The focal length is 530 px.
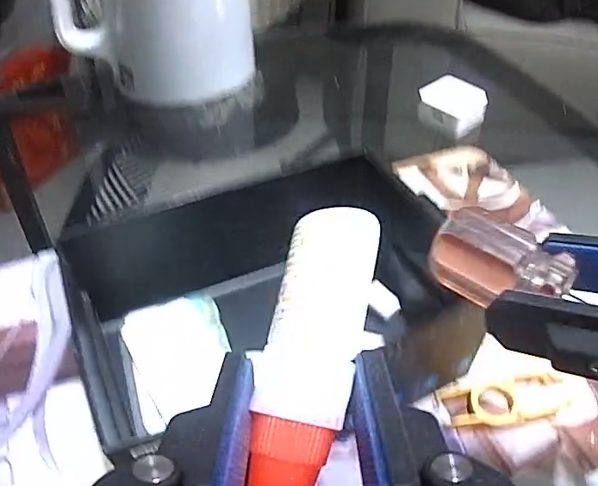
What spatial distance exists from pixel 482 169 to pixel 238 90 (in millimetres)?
247

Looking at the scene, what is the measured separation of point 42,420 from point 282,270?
161 mm

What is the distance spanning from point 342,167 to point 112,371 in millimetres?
160

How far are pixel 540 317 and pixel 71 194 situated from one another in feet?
1.170

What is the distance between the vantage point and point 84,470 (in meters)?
0.223

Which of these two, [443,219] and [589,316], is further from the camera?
[443,219]

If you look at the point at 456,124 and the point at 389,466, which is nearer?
the point at 389,466

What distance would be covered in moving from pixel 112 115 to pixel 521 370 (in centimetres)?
40.9

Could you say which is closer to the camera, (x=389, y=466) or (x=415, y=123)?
(x=389, y=466)

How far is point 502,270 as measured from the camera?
0.153 metres

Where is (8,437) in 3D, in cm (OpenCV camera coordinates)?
(-15.0, 10.1, 23.0)

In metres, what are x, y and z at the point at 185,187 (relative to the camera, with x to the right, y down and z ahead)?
(-0.085, -0.041, 0.390)

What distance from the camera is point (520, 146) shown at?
1.440 feet

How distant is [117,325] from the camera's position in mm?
281

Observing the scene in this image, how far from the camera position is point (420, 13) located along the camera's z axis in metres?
0.882

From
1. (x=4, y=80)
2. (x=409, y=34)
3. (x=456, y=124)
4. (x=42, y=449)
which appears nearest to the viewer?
(x=42, y=449)

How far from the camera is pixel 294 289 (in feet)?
0.400

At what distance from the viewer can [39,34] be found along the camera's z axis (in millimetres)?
1119

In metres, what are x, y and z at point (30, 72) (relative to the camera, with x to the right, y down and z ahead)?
(-0.521, -0.326, 0.895)

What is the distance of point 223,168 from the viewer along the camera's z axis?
1.333 feet

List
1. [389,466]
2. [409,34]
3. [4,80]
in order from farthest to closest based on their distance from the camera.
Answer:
[4,80] → [409,34] → [389,466]

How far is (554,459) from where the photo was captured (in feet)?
0.749

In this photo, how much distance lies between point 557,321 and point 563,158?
0.353 meters
